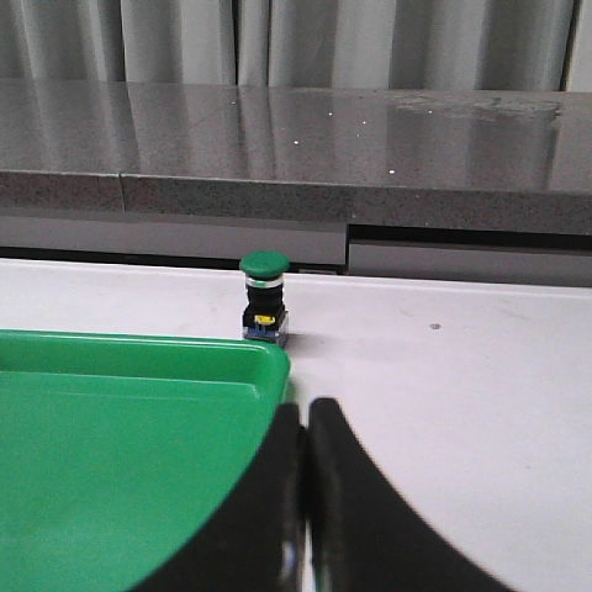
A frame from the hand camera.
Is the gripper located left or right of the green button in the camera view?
right
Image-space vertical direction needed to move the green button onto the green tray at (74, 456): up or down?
down
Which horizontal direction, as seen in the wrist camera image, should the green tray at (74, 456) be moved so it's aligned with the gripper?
right
